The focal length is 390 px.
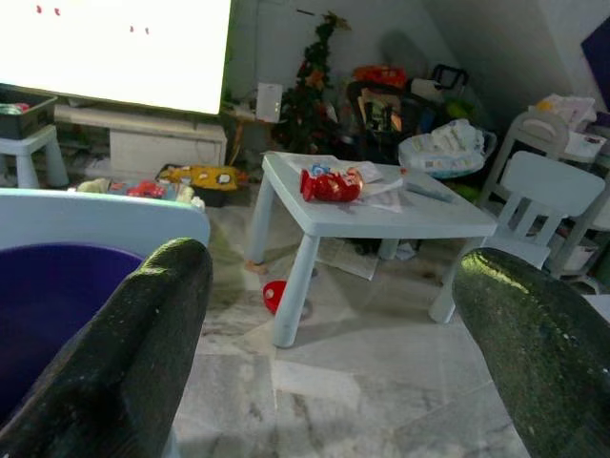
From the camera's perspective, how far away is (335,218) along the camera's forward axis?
104.9 centimetres

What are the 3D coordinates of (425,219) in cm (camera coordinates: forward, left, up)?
(117.5, -35.3, 2.1)

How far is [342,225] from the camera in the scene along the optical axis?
40.45 inches

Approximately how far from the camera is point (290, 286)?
3.608 ft

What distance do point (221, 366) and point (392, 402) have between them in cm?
49.0

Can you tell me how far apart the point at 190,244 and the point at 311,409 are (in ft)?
3.42

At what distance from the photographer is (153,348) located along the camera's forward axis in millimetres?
64

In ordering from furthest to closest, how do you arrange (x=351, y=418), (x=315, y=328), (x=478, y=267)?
(x=315, y=328), (x=351, y=418), (x=478, y=267)

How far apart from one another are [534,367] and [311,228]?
0.94 m

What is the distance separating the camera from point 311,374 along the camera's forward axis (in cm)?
111.9

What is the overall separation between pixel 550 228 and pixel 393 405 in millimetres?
1081

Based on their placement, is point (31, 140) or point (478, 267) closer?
point (478, 267)

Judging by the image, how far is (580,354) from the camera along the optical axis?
62 mm

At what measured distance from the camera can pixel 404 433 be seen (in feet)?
3.32

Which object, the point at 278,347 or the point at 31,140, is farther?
the point at 31,140

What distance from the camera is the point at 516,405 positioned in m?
0.08

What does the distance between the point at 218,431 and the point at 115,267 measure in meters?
0.59

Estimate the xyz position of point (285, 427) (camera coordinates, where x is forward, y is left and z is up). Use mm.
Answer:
(963, 59, -501)

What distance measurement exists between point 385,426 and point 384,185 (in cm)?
71.9

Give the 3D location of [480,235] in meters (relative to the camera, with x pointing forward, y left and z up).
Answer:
(1.266, -0.561, -0.028)

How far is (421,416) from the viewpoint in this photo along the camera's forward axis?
1.07 m

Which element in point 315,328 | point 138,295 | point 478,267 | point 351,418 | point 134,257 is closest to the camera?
point 138,295
